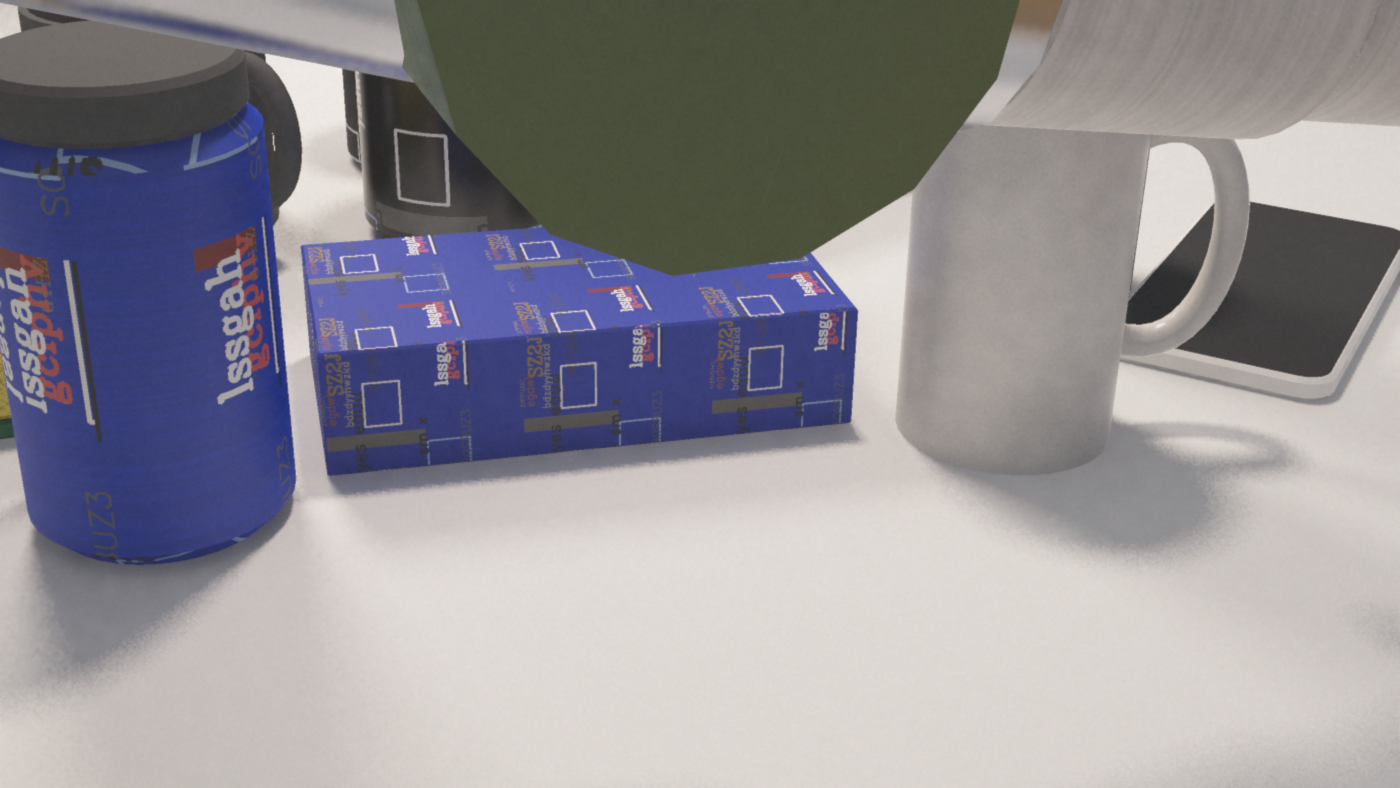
**I'd like the distance from the camera to the jar at (139,294). Give it in cm. No need to be exact.**
43 centimeters

**How much distance separates the camera from the phone at (1276,300) (cm)? No need to be exact.**
63 centimeters

**The surface at (1378,761) — depth (cm)? No need to be exact.**
41 centimeters

**Judge whether the box at (559,349) lies more than 30 centimeters away from the camera. True or false?**
true

**Tell me if the mug at (1039,291) is beyond 30 centimeters from the camera. True or false?**
true

